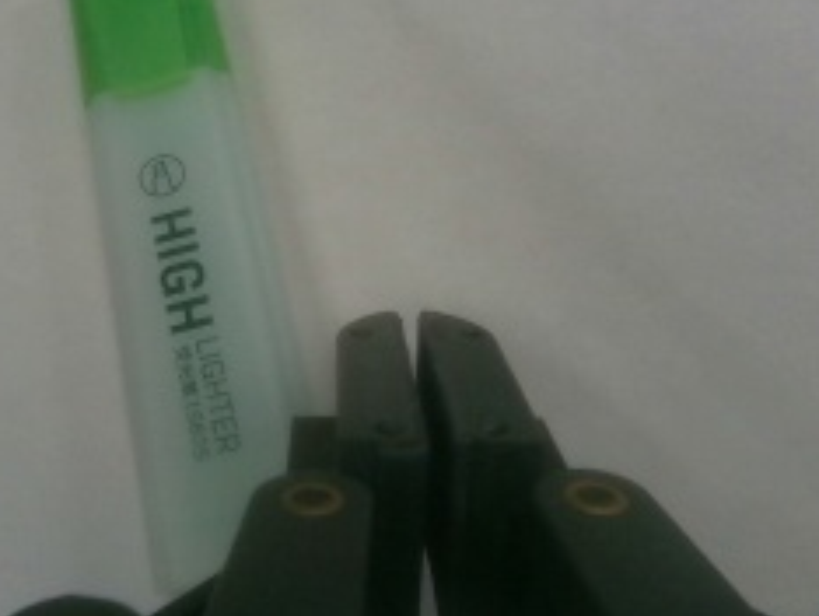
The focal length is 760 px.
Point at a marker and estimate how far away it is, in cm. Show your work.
Pixel: (211, 383)
Edge pixels: (105, 251), (261, 227)
Apparent size = √((261 − 105)² + (251 − 227)²) = 158 px
Actual size ≈ 2.5 cm
Depth = focal length × actual size ÷ apparent size = 760 × 2.5 ÷ 158 = 12.0 cm
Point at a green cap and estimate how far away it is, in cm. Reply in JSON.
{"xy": [145, 26], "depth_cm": 12.1}
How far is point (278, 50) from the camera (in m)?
0.13
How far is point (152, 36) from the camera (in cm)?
12.0
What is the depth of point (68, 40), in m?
0.14
